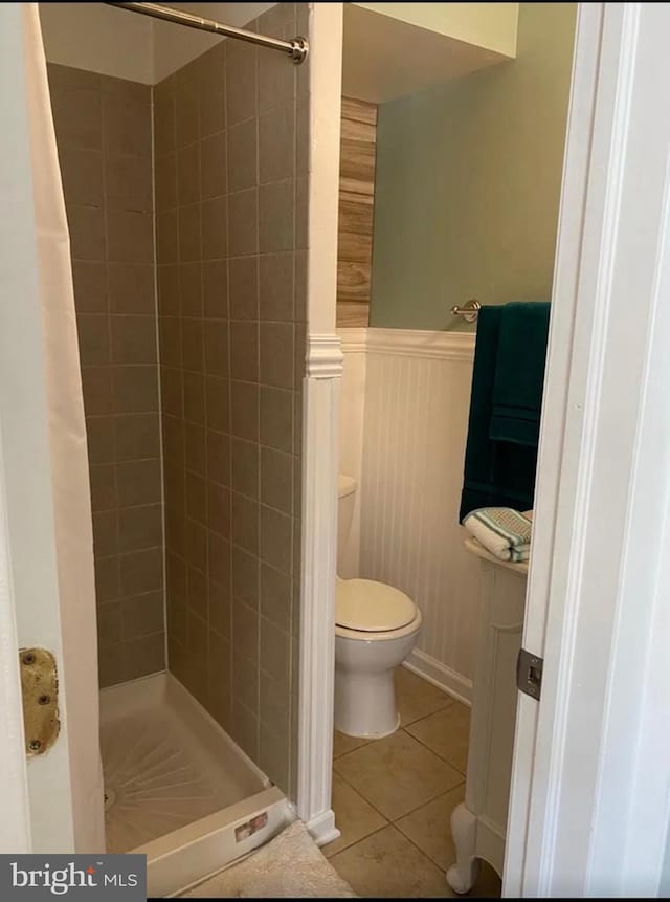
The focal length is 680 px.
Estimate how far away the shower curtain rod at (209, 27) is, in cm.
130.1
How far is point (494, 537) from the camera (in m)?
1.388
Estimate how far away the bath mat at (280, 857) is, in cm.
156.1
